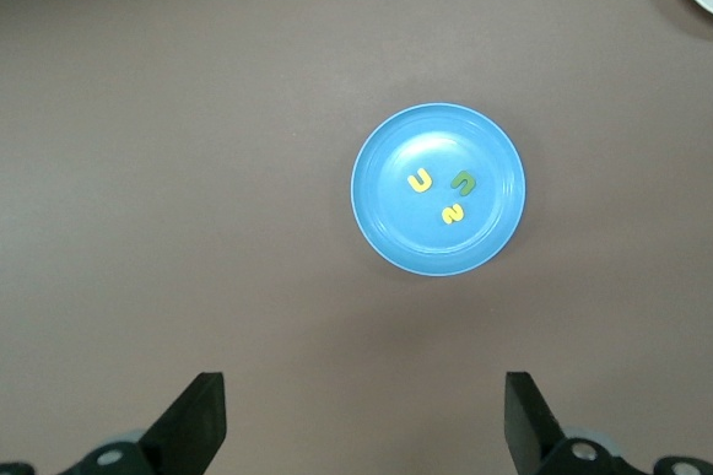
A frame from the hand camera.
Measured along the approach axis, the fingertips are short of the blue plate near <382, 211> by 16 in.
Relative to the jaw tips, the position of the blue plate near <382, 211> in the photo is higher.
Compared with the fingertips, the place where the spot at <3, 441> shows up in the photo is lower.
